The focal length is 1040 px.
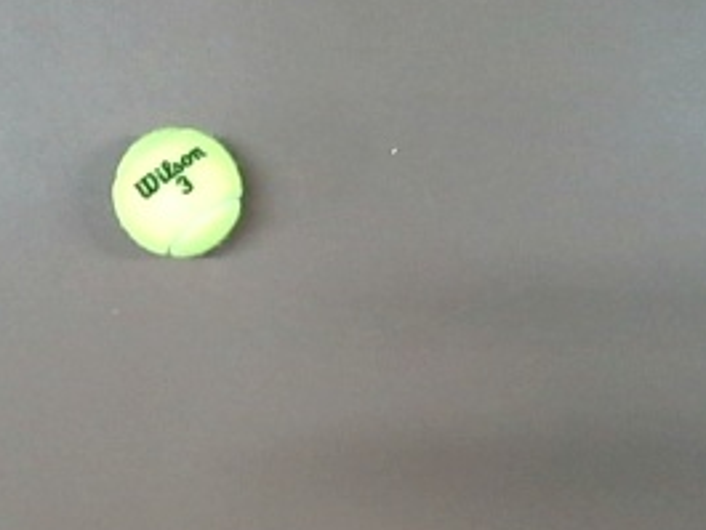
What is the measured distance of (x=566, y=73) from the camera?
0.608 m

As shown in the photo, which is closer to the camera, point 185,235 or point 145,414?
point 185,235

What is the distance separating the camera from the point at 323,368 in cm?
60.8

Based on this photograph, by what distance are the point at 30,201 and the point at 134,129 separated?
73 millimetres

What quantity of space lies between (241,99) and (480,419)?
232 millimetres

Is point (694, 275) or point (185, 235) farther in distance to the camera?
point (694, 275)

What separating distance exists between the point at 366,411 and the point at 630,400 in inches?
6.14

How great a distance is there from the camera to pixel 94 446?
1.965 feet

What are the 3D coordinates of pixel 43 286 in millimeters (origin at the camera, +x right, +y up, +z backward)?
(-180, -12, -590)

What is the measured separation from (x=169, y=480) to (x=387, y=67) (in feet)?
0.885

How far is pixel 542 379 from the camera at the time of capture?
620 mm

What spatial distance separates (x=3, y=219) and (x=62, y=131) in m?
0.061

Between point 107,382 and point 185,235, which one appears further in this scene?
point 107,382

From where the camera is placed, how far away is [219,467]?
0.607m

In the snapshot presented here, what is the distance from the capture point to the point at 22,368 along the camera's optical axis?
0.592m

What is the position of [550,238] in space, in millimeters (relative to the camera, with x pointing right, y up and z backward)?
(111, 13, -614)

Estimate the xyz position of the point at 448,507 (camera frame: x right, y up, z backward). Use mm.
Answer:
(57, -147, -621)

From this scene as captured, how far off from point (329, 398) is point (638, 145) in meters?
0.226

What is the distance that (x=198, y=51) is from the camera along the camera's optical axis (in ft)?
1.932

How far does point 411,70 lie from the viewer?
60.0 cm

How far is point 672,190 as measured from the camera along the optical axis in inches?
24.35
